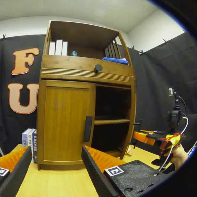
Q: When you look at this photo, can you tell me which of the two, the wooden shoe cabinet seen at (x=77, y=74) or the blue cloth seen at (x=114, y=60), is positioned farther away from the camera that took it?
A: the blue cloth
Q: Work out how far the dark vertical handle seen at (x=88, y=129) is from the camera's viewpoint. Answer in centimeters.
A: around 46.8 centimeters
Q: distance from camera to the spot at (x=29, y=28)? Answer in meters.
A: around 0.873 meters
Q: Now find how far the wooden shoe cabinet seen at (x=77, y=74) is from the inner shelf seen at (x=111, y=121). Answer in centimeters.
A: around 35.2 centimeters
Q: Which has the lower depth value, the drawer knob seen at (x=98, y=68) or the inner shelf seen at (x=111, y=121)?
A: the drawer knob
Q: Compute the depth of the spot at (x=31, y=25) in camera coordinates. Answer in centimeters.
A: around 88.9 centimeters
